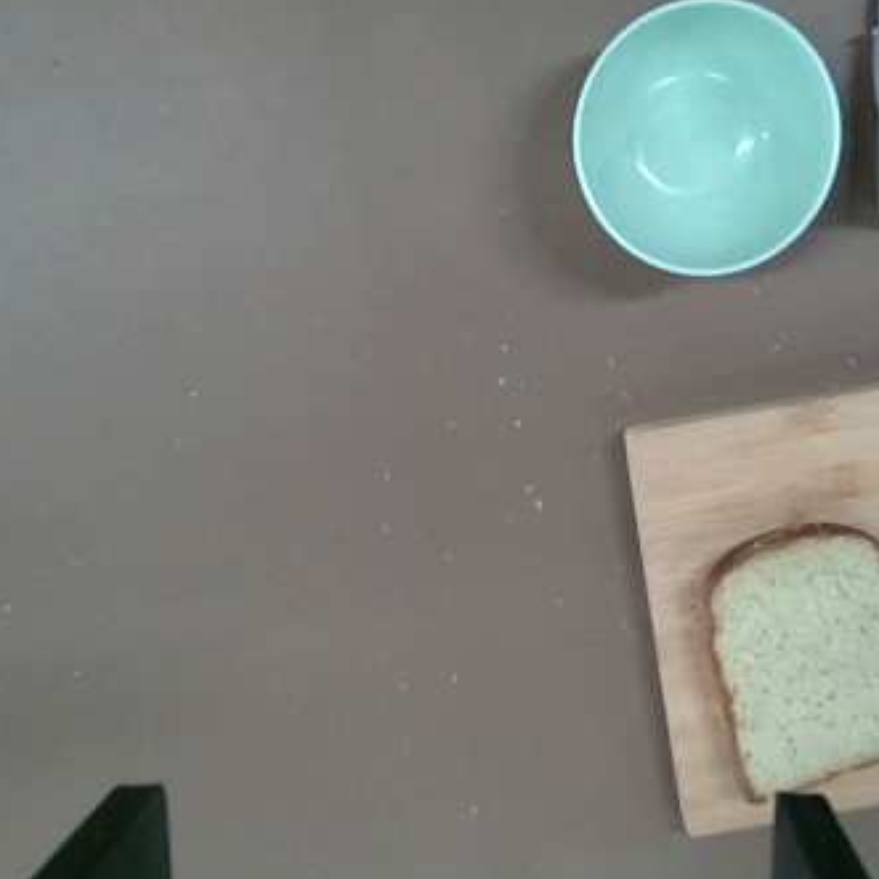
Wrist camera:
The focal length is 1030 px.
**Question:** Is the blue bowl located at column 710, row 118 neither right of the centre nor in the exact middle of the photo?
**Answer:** no

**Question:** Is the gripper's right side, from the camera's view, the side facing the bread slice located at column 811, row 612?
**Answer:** yes

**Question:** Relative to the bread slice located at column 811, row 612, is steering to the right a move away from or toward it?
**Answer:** toward

